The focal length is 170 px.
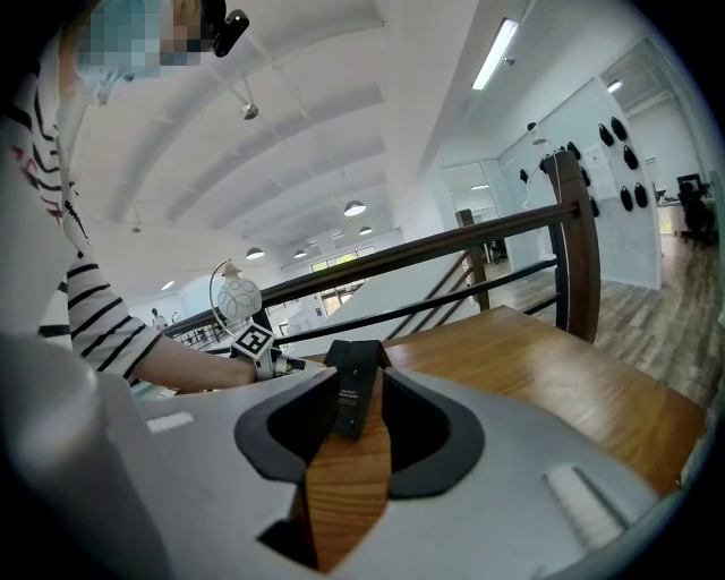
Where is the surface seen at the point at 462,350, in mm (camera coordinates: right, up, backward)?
(260, -159, -377)

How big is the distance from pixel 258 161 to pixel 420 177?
3.304 m

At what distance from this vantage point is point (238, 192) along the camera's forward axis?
135.95 inches

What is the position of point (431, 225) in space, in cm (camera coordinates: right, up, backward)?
(159.0, 134.9, -350.2)

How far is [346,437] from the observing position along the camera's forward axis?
24.7 centimetres

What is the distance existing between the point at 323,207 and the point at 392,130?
11.940ft

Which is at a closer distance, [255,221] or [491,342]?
[491,342]

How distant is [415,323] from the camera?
2046 millimetres

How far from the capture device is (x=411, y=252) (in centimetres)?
56.1

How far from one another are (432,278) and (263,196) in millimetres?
4679

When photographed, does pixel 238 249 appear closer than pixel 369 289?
No

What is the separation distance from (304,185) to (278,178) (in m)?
0.780

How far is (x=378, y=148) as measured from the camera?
11.714 feet

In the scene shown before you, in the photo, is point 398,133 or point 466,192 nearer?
point 398,133

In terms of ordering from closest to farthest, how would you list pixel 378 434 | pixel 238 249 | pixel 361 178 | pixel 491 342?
pixel 378 434, pixel 491 342, pixel 361 178, pixel 238 249

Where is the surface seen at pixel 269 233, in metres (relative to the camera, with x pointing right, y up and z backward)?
(-3.410, 2.022, -5.939)

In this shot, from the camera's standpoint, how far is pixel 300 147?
2901 millimetres

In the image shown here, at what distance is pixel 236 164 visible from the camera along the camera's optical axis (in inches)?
104.80

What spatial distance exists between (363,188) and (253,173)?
329.1 cm

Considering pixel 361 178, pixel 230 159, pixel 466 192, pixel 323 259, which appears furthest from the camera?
pixel 323 259

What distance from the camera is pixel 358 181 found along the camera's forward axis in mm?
4706

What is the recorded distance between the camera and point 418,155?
2106 millimetres

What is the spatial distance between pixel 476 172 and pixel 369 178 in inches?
116.73
